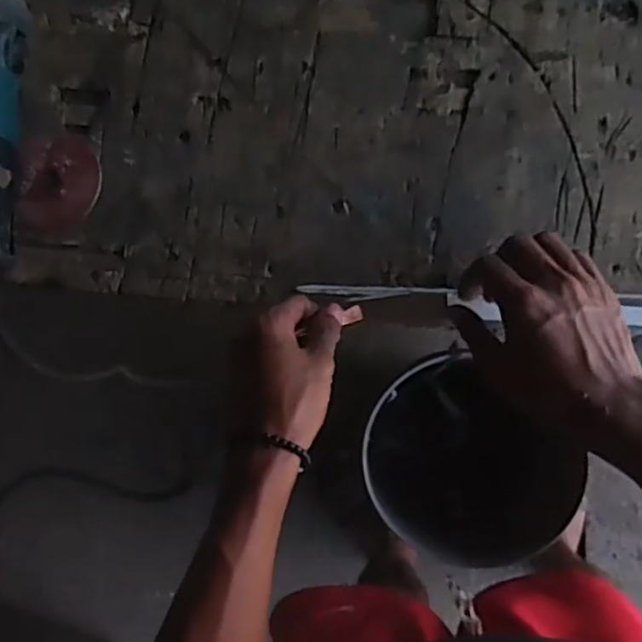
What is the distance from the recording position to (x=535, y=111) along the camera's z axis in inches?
20.86

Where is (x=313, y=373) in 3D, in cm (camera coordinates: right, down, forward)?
(-0.6, 3.6, 42.7)

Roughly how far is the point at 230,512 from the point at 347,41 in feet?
1.25

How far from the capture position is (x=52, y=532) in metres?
1.44

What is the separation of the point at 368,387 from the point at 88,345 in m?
0.78

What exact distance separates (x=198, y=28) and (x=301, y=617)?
0.59 m

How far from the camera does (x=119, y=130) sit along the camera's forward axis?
1.770 feet

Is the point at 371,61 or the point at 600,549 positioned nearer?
the point at 371,61

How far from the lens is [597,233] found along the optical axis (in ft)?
1.71

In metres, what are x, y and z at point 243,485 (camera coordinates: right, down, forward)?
(-0.050, 0.105, 0.394)

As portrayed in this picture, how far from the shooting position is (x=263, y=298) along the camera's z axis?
0.52 m

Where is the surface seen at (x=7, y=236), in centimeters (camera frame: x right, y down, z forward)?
(-25.5, -6.9, 49.6)

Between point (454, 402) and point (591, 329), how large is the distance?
0.73m

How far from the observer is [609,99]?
0.53 m

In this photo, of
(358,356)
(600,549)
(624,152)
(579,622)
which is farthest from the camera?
(600,549)

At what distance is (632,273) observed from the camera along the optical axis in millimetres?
517

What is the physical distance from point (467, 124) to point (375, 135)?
0.07 m

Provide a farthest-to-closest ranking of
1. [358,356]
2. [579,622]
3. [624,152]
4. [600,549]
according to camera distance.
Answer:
[600,549] → [358,356] → [579,622] → [624,152]

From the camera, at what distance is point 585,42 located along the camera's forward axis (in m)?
0.53

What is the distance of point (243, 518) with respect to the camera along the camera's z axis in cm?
38.0

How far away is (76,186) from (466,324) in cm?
33.9

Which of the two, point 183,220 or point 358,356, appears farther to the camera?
point 358,356
